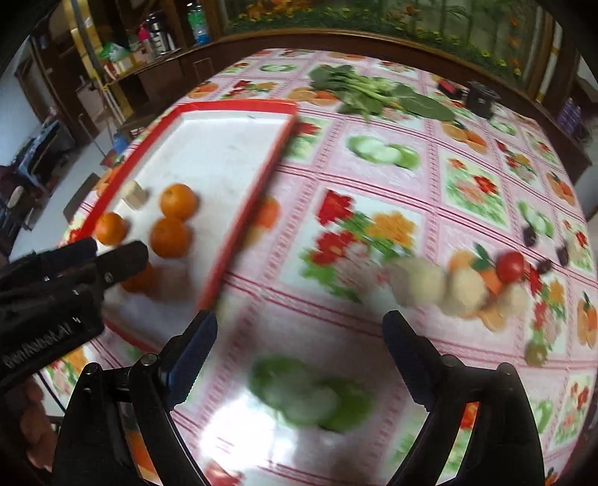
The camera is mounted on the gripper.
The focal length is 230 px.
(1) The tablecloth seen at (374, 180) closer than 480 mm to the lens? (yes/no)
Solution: Yes
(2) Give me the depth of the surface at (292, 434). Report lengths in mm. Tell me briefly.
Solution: The surface at (292, 434) lies at roughly 118 mm from the camera.
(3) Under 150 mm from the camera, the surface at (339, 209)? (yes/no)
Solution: No
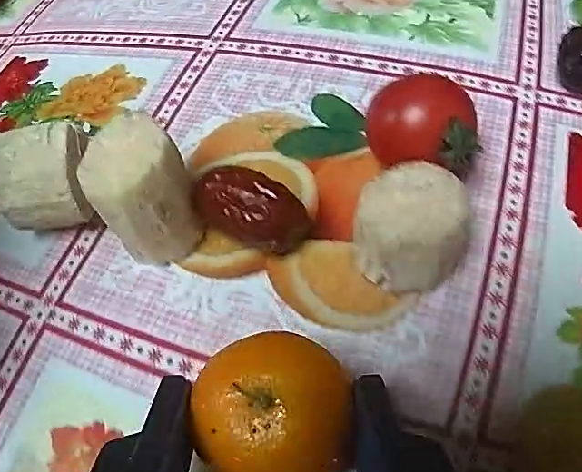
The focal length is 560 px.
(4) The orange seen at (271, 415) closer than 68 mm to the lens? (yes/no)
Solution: No
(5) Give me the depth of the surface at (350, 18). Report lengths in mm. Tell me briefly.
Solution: The surface at (350, 18) lies at roughly 211 mm from the camera.
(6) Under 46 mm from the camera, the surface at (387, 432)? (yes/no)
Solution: No
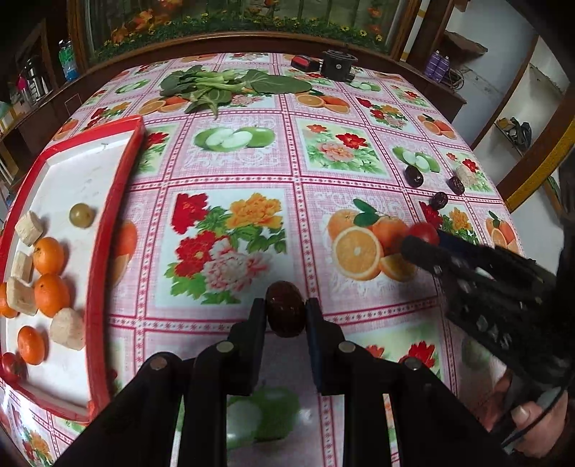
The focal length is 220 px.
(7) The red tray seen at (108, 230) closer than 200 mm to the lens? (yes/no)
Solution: Yes
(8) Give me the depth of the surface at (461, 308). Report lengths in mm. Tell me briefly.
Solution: The surface at (461, 308) lies at roughly 70 mm from the camera.
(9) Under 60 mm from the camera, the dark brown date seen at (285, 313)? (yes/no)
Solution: No
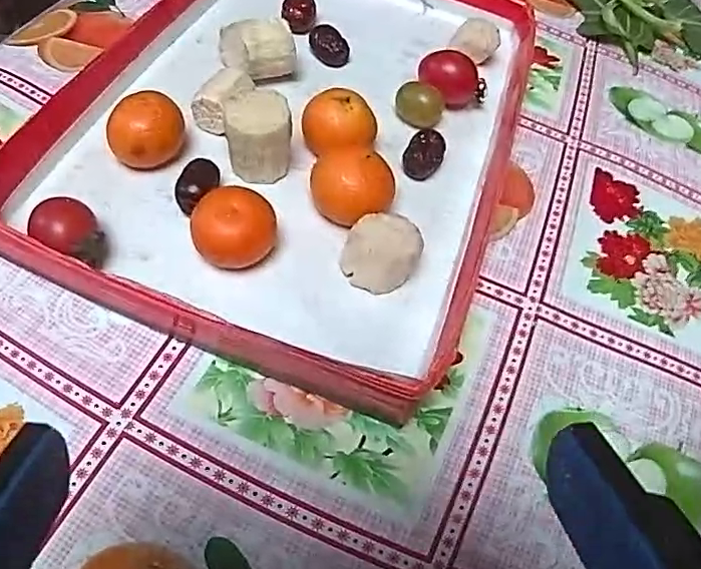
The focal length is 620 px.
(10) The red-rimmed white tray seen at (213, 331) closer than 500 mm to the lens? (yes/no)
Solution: Yes
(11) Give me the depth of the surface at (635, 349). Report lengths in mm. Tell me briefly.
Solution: The surface at (635, 349) lies at roughly 252 mm from the camera.
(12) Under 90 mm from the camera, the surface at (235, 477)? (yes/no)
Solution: No
